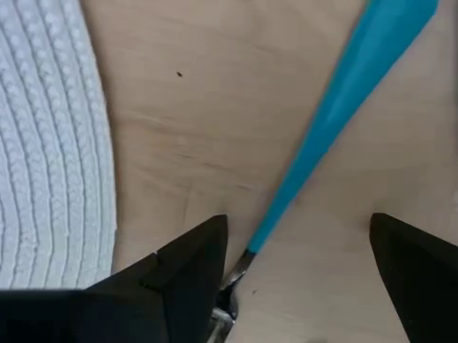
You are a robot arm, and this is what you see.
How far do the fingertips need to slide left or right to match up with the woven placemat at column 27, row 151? Close to 9.1cm left.
